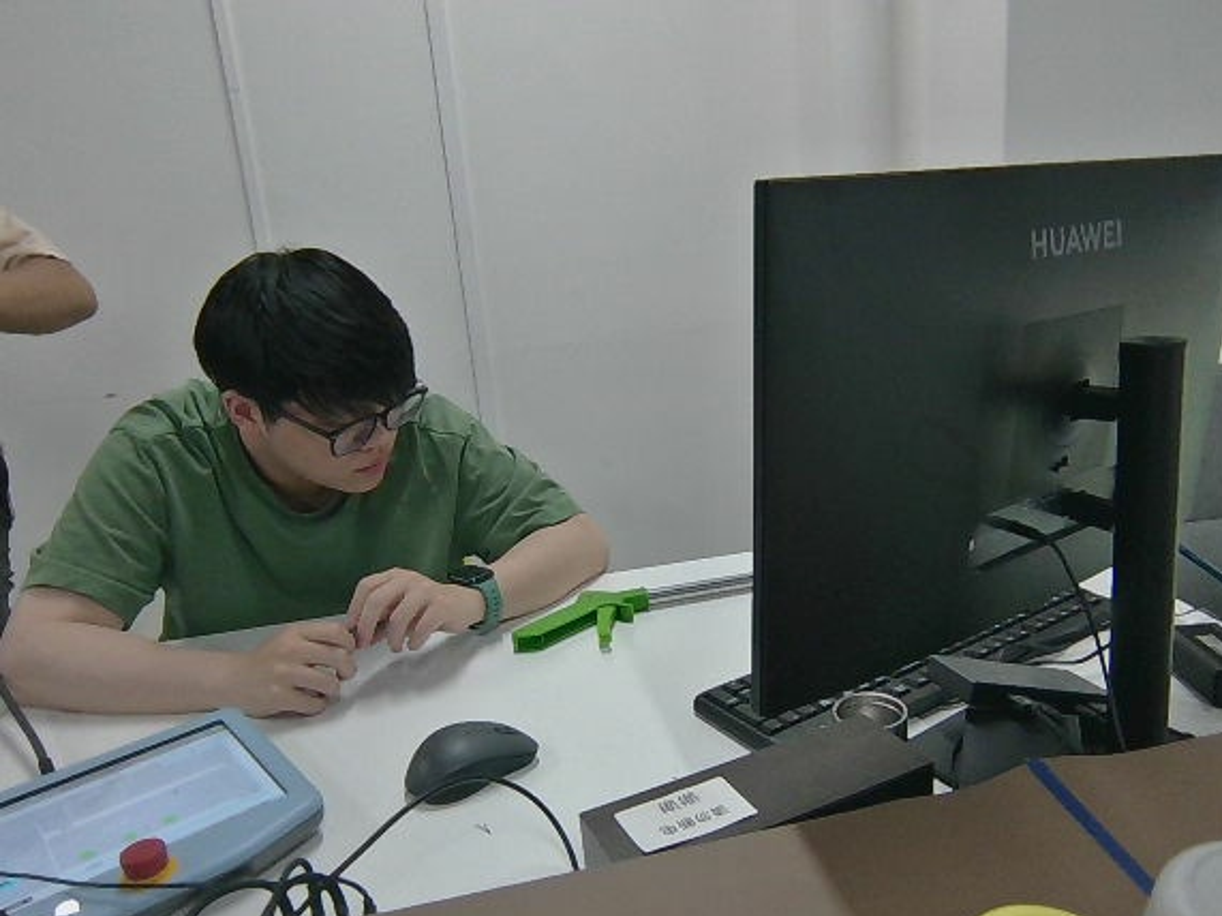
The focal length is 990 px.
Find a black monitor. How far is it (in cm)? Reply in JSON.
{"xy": [944, 311], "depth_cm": 59.1}
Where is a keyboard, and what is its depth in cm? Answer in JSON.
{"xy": [1039, 632], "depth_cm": 95.5}
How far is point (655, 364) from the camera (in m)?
2.423
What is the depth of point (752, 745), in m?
0.820
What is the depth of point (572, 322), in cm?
234.2
